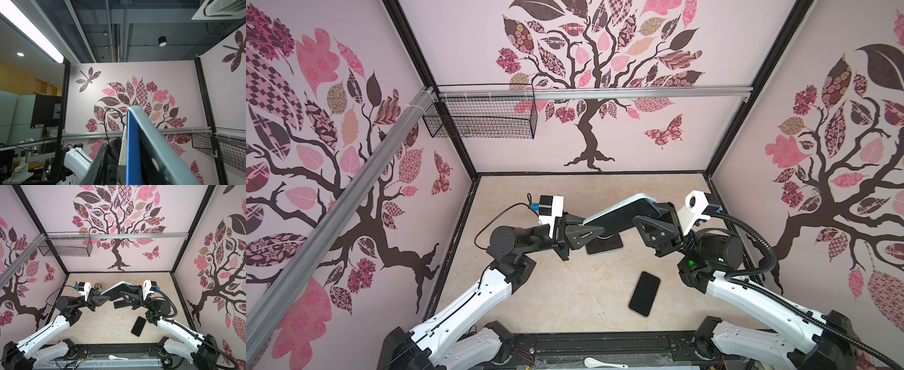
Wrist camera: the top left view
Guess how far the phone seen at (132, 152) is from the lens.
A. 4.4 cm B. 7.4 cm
B.

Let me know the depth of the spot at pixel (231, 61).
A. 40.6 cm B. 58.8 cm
B.

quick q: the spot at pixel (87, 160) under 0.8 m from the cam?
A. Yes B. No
A.

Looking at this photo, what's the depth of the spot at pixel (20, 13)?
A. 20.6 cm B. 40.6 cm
B.

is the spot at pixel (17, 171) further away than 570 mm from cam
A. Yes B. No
A.

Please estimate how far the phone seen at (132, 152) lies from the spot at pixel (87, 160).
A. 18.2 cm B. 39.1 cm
B.

